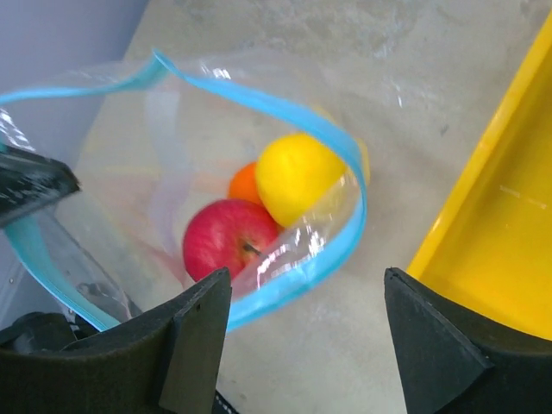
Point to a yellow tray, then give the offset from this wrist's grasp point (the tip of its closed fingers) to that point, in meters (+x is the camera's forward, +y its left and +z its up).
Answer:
[527, 259], offset (0.140, -0.194, -0.015)

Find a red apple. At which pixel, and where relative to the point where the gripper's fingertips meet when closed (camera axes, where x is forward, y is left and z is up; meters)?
[228,236], offset (0.133, 0.047, 0.006)

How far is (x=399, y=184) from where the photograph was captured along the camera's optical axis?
351 mm

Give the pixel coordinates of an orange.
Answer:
(243, 183)

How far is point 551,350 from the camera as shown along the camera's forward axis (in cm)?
6.2

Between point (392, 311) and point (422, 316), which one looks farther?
point (392, 311)

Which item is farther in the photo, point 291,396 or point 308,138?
point 291,396

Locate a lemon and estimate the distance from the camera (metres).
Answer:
(297, 177), 0.271 metres

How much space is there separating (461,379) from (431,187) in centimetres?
29.0

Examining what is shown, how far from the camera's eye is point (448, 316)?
0.288 ft

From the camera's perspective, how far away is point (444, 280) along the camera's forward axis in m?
0.318

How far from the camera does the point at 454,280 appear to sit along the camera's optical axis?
0.314 meters

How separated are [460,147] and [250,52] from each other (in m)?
0.274

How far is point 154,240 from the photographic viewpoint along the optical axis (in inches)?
20.16

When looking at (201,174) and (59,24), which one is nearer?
(201,174)

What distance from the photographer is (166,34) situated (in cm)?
54.1

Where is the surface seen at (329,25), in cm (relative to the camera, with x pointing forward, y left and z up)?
(40.8, -6.0, 19.9)

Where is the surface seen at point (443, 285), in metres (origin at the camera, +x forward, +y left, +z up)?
(0.318, -0.149, -0.069)

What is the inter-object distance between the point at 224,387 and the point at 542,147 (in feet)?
1.331

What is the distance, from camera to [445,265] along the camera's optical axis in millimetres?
317

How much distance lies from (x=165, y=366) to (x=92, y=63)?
1.988ft
